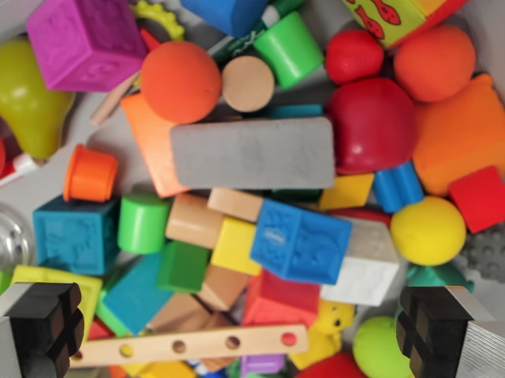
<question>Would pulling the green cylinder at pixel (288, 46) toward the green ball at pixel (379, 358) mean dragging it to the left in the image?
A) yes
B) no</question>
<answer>B) no</answer>
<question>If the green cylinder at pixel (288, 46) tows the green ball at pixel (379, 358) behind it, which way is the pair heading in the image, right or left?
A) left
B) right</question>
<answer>A) left</answer>
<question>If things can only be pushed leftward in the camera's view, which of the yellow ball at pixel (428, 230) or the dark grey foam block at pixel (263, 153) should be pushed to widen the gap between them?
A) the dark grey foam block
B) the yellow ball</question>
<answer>A) the dark grey foam block</answer>
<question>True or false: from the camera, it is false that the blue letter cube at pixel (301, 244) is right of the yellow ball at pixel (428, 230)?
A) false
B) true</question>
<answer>B) true</answer>
